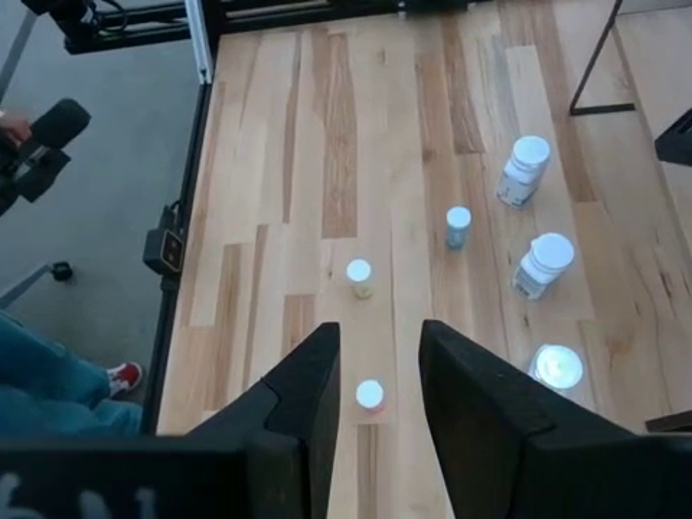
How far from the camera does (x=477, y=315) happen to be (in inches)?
21.12

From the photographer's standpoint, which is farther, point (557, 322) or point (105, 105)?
point (105, 105)

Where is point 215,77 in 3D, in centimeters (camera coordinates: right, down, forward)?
(-21.5, -30.0, 76.6)

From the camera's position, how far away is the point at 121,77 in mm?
2134

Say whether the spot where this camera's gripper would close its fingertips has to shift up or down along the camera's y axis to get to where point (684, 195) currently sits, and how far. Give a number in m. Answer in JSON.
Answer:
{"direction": "up", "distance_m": 0.075}

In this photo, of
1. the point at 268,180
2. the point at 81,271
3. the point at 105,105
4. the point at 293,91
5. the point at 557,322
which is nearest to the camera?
the point at 557,322

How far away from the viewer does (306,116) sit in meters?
0.700

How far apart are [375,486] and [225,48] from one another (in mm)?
712

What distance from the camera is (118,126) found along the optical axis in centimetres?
199.6

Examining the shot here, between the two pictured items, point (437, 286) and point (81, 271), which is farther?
point (81, 271)

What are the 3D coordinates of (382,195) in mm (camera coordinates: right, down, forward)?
(48, -85, 622)

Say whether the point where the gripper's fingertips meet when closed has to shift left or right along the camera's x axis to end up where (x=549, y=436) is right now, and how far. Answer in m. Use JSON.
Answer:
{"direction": "right", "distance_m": 0.017}

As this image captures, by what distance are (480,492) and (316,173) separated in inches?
23.71

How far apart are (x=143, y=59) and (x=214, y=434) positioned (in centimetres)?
249.8

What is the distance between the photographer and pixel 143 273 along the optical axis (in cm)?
165.6

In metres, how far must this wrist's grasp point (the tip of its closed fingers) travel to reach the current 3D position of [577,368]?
0.375

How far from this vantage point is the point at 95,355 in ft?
5.076

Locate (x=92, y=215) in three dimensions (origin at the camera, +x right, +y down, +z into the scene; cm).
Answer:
(-99.1, -17.2, 180.3)

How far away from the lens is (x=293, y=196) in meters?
0.641

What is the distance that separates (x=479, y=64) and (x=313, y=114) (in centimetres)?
25.7

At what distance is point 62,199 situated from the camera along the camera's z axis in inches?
73.44

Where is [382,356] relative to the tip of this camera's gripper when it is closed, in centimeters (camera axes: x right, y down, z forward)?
(3.3, 9.1, 42.3)

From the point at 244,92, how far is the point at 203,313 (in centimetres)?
36.7

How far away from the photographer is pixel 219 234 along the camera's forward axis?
2.075 feet

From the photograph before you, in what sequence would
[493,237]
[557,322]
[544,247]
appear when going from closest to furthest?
[544,247] → [557,322] → [493,237]

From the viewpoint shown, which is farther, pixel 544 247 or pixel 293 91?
pixel 293 91

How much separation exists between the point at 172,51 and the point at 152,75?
162 millimetres
